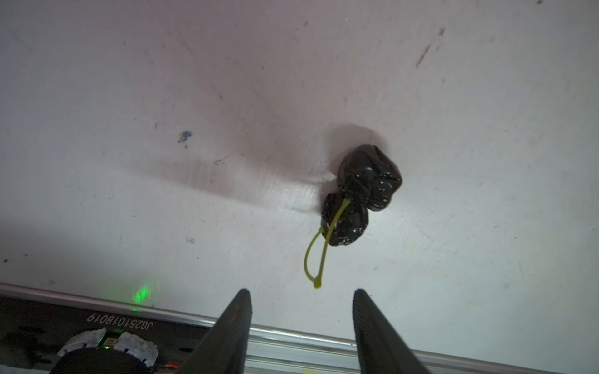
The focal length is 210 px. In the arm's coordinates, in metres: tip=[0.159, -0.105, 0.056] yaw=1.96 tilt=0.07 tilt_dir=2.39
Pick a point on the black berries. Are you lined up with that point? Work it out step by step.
Black berries: pixel (359, 194)
Where the gripper would land: (292, 229)
Gap right in the picture ≈ 0.034 m
Gap up in the picture ≈ 0.037 m
Picture right, in the arm's axes = (cos(yaw), sin(yaw)) = (cos(1.96), sin(1.96)) = (-0.379, 0.925)
Picture up, in the arm's axes = (-sin(yaw), cos(yaw)) = (-0.925, -0.379)
Move = gap right * picture right + gap up * picture up = 0.034 * (-0.379, 0.925) + 0.037 * (-0.925, -0.379) = (-0.047, 0.017) m
Target = tip + move = (0.159, -0.105) + (-0.047, 0.017) = (0.112, -0.088) m
Length of the move = sqrt((-0.047)^2 + 0.017^2) = 0.050 m
Lined up (within 0.02 m)? 0.050 >= 0.02, so no
